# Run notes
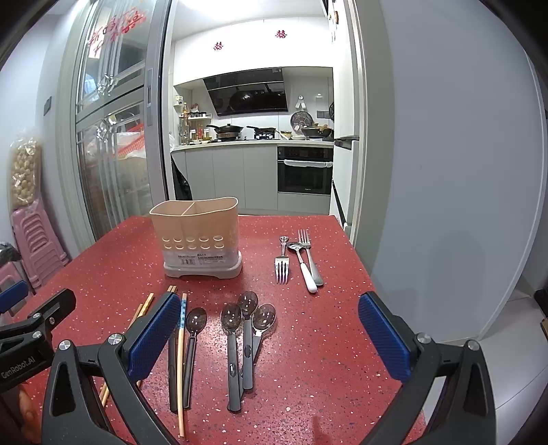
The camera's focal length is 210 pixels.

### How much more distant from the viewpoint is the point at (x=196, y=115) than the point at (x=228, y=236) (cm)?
Something like 184.0 centimeters.

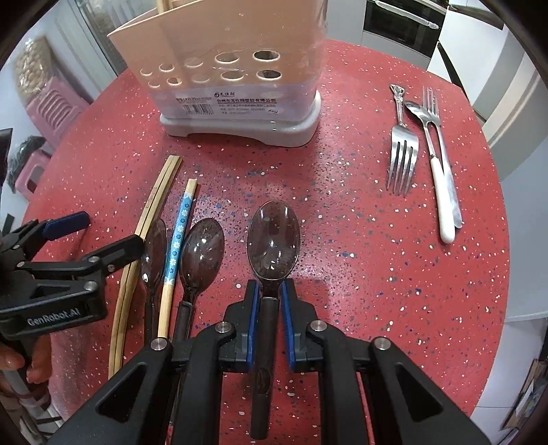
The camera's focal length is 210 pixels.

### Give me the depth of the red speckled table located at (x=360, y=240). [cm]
Maybe 13.2 centimeters.

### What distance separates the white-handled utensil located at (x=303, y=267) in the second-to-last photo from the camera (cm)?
Depth: 38.1 centimeters.

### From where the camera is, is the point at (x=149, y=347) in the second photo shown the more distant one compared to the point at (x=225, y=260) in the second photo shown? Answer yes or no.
No.

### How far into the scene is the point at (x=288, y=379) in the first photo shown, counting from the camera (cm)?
It's 19.3 centimeters away.

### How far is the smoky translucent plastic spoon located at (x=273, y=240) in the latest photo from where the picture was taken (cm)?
Somewhere near 13.2 centimeters.

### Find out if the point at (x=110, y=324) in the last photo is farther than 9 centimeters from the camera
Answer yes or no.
Yes.

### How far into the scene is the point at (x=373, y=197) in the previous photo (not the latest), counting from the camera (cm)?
44.9 centimeters from the camera.

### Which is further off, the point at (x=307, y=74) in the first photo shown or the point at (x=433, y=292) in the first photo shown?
The farther one is the point at (x=307, y=74) in the first photo shown.

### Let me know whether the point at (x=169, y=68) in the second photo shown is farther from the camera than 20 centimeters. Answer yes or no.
No.

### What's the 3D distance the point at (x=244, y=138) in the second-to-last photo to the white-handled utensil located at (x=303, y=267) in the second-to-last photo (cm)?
Roughly 195.7 centimeters.

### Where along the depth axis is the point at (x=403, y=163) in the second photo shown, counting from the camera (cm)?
Maybe 13.6 centimeters.

